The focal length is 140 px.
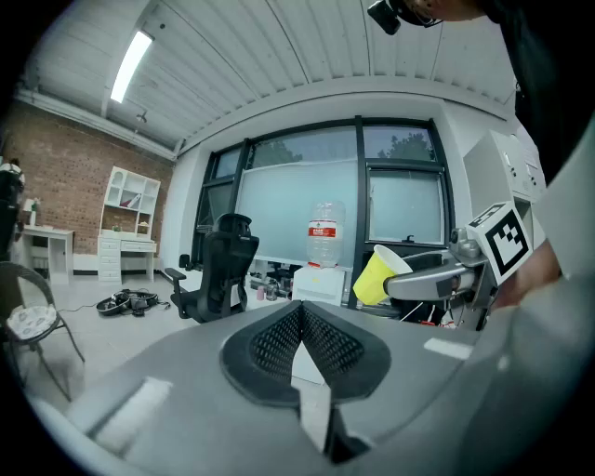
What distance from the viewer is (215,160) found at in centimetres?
222.4

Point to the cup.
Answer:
(374, 275)

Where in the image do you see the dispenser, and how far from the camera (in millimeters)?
[319, 284], 769 millimeters

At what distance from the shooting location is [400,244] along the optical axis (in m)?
1.09

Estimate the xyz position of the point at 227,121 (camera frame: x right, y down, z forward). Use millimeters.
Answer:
(-1063, -1733, 1626)

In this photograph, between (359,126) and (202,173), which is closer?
(359,126)

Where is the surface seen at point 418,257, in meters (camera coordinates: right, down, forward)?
(0.199, 0.034, 0.189)

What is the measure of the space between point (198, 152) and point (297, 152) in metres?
1.83

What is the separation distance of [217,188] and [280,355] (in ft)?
8.35

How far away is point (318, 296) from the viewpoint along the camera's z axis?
2.523 feet

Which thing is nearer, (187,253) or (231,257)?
(231,257)

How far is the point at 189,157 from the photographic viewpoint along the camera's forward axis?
205.9 cm

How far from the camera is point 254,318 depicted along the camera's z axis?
0.263ft

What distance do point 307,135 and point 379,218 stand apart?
4.476 ft

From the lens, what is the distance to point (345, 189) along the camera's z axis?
1.36 metres

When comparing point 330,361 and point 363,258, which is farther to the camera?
point 363,258

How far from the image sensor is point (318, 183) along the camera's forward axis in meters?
1.47

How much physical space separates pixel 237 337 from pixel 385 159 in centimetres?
162.5

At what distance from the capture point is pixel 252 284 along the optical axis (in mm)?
1633
